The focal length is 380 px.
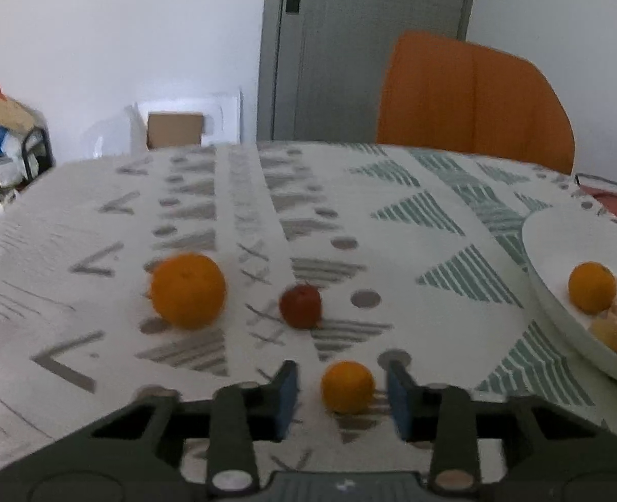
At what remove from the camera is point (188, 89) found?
56.57 inches

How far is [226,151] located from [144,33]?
1299mm

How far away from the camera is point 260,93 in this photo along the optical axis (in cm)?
149.1

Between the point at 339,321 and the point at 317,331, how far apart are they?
15 millimetres

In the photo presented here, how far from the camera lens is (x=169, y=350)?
18.4cm

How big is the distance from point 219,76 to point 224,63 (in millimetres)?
61

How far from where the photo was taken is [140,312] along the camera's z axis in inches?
7.97

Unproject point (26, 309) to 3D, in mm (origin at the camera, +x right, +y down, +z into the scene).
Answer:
(-186, 33, 195)

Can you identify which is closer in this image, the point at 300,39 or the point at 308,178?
the point at 308,178

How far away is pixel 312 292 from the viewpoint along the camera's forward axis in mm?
204

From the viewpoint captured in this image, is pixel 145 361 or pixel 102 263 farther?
pixel 102 263

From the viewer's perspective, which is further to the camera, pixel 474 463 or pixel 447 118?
pixel 447 118

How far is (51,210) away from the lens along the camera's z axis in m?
0.298

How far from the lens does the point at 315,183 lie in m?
0.343

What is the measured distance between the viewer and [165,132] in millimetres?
1472

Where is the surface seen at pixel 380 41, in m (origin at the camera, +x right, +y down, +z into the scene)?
(0.282, -0.896, 1.417)

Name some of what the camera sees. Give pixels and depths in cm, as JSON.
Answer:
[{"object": "grey door", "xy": [363, 36], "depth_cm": 139.6}, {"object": "small red fruit", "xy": [301, 305], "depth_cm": 20.0}, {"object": "patterned tablecloth", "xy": [451, 245], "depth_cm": 27.6}, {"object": "orange chair", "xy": [471, 97], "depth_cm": 68.2}, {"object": "small orange", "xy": [346, 387], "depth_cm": 15.2}, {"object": "white plate", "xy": [552, 245], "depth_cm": 25.0}]

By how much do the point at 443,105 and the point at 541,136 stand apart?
0.241 metres
